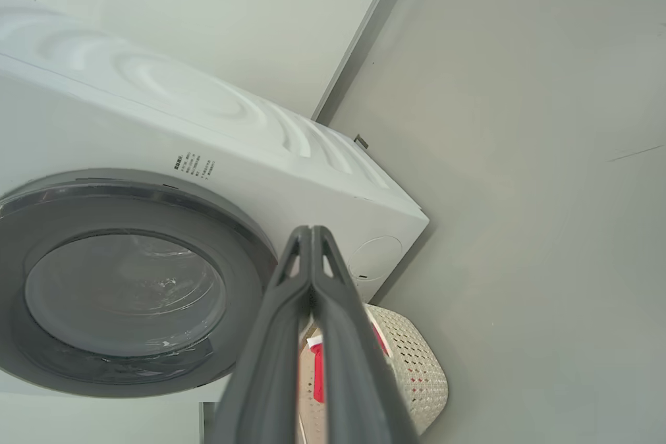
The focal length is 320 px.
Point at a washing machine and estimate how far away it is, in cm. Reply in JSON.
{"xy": [101, 186], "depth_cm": 36.6}
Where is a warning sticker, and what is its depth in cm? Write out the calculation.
Pixel: (197, 166)
Edge pixels: (177, 159), (212, 171)
Size in pixels = √((212 − 177)² + (171 − 159)²) = 37 px
Physical size ≈ 4.6 cm
Distance from the camera = focal length × physical size / size in pixels = 320 × 4.6 / 37 = 39.8 cm
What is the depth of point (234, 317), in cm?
55.5
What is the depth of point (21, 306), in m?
0.464
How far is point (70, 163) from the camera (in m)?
0.378
